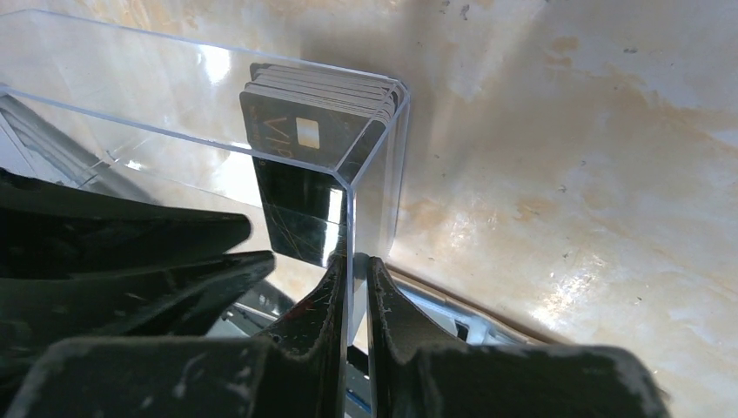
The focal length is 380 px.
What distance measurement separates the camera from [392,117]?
0.424 feet

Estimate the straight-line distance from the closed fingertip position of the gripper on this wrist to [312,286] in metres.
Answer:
0.152

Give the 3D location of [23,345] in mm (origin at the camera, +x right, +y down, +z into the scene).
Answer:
(-63, 24, 68)

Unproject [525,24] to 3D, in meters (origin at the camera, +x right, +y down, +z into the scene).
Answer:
(0.045, -0.054, 0.107)

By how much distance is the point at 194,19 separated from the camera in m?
0.186

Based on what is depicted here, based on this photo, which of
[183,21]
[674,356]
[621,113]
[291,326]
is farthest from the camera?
[183,21]

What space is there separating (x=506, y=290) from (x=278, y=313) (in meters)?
0.256

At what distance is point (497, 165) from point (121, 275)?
0.124 metres

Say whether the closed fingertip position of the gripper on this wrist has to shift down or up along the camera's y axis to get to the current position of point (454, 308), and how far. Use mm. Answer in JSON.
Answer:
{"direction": "down", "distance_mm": 30}

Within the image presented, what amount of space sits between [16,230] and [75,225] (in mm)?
12

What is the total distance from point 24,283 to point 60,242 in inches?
1.25

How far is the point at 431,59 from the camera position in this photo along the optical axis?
0.129 metres

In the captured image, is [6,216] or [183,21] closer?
[6,216]

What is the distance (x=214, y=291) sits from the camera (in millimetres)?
127

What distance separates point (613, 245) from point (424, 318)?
87 millimetres

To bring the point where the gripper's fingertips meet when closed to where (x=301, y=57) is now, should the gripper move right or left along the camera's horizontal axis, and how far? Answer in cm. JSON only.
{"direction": "left", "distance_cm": 2.5}

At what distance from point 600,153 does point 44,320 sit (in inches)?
5.83

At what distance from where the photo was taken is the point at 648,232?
0.121m

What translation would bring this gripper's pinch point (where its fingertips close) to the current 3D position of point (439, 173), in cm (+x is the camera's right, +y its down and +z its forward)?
(3.3, -3.6, 0.7)

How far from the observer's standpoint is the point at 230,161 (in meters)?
0.249

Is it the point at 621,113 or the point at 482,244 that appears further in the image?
the point at 482,244

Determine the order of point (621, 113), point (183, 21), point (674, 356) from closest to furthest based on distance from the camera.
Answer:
point (621, 113), point (674, 356), point (183, 21)

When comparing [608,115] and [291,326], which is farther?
[608,115]

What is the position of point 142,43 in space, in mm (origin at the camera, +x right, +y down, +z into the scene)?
(-137, -101, 224)

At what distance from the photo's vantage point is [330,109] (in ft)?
0.415

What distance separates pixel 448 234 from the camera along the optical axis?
174 millimetres

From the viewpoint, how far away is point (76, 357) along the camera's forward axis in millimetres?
32
